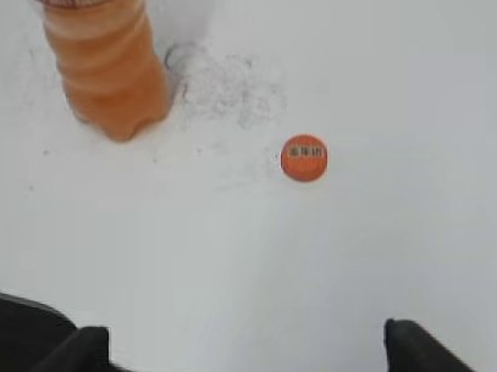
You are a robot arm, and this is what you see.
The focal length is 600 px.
Going by the photo, to move the cap near (305,159) to where the bottle is, would you go right or left?
=> left
Is the cap near (305,159) narrower than a width of 0.07 metres?
=> yep
Please state whether the cap near (305,159) is down or up from the bottle in the image frame.
=> down
